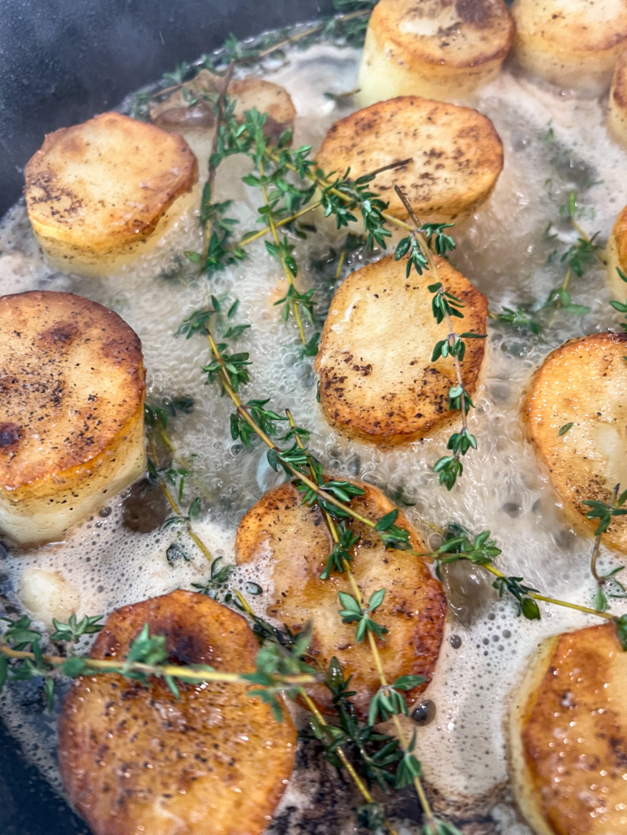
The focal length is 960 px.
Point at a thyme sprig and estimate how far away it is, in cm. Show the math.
Position in the image: (452, 341)
Endpoints: (397, 186), (454, 484)
Span in the image = √((454 - 397)² + (484 - 186)²) = 303 px
True span ≈ 5.9 cm
Depth = focal length × true span / span in the image = 960 × 5.9 / 303 = 18.7 cm
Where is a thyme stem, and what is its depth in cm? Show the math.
Position in the image: (215, 147)
Endpoints: (203, 263), (232, 61)
Span in the image = √((232 - 203)² + (263 - 61)²) = 204 px
True span ≈ 5.2 cm
Depth = focal length × true span / span in the image = 960 × 5.2 / 204 = 24.5 cm
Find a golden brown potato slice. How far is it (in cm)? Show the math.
Position in the image: (320, 601)
Endpoints: (258, 502), (431, 674)
Span in the image = √((431 - 258)² + (674 - 502)²) = 244 px
True span ≈ 4.7 cm
Depth = focal length × true span / span in the image = 960 × 4.7 / 244 = 18.5 cm
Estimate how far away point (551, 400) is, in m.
0.199
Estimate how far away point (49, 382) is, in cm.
19.6
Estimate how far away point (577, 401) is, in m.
0.198
